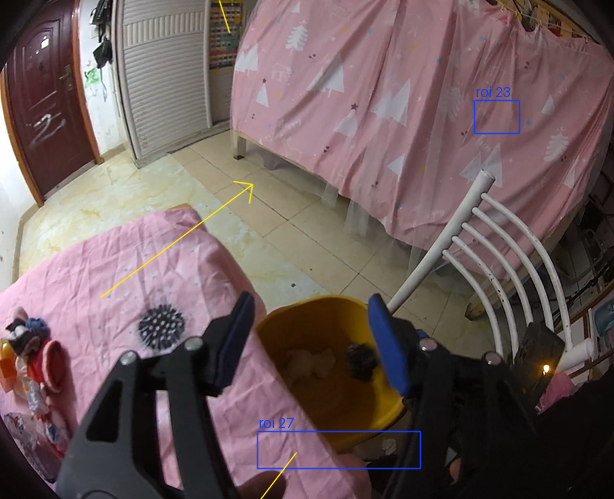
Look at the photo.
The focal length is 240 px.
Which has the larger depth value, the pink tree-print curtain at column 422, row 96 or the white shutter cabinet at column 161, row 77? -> The white shutter cabinet sits farther back.
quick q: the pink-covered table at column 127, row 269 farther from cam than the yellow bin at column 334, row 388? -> no
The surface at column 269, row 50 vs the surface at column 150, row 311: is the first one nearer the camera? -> no
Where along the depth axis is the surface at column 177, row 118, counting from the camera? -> 1.55 m, roughly.
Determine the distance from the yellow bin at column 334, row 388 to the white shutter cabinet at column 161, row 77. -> Just about 2.09 m.
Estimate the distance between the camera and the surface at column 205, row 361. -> Maybe 0.07 m.
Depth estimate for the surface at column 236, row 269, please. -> Estimated at 0.31 m.
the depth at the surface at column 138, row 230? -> 0.24 m.
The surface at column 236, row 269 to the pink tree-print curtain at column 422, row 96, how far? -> That's roughly 0.96 m.
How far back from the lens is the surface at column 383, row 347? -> 0.09 m from the camera.
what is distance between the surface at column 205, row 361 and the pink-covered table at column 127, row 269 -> I'd say 0.23 m.
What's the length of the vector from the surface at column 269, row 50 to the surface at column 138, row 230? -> That's roughly 1.35 m.
